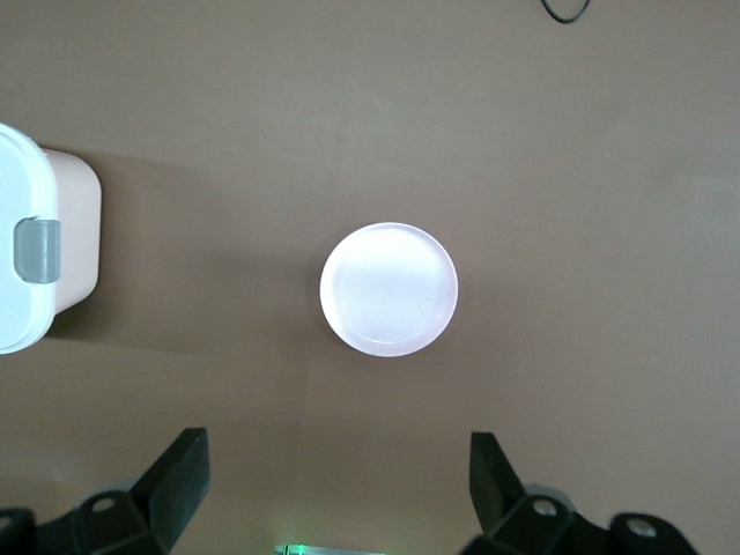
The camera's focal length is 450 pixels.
1. Estimate the camera's range to the surface at [472, 243].
A: 0.37 m B: 0.61 m
B
2. depth check: the surface at [456, 496] vs the surface at [264, 154], which is farther
A: the surface at [456, 496] B: the surface at [264, 154]
A
3. Looking at this photo, what's the depth of the surface at [221, 138]?
A: 0.58 m B: 0.29 m
A
4. distance from camera to the surface at [227, 429]?
A: 1.26 m B: 0.66 m
B
5. How far into the scene is the surface at [376, 219], counting from the camera?
A: 0.21 m B: 0.60 m C: 0.29 m D: 0.42 m
B
6. From this vantage point, how far off is the surface at [637, 360]?
A: 1.22 m B: 0.65 m
B
7. Any idea how far the surface at [637, 360] is from the surface at [227, 429]?
A: 0.43 m B: 0.61 m
B
